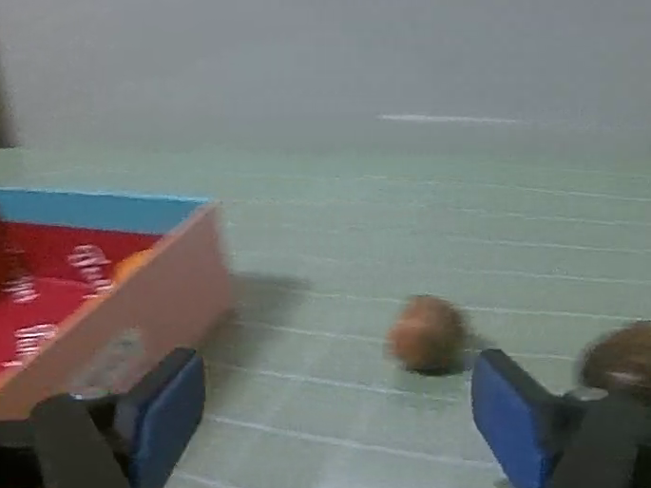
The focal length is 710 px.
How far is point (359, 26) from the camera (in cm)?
54.4
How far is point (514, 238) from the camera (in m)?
0.384
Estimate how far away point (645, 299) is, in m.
0.305
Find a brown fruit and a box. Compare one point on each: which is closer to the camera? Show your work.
Brown fruit: pixel (428, 341), depth ≈ 26.8 cm
Box: pixel (15, 298), depth ≈ 37.2 cm
Compare the depths: 26.8 < 37.2
Closer to the camera: brown fruit
